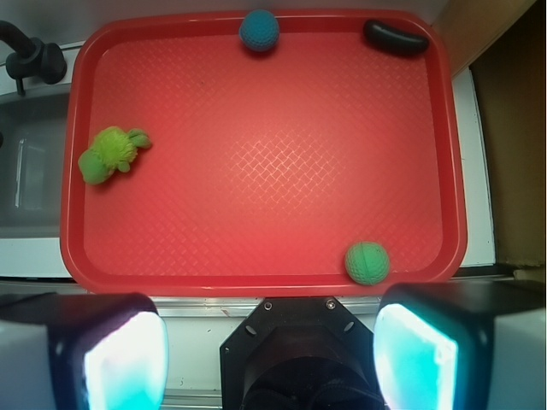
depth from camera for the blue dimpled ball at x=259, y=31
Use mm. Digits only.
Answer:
294
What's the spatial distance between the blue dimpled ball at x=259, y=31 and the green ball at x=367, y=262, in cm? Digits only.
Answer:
26.3
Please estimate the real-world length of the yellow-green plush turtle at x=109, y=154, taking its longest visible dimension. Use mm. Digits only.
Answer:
76
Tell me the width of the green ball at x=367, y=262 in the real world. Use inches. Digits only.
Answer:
1.6
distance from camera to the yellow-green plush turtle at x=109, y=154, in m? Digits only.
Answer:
0.284
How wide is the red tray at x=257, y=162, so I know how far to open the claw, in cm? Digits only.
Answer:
26.2
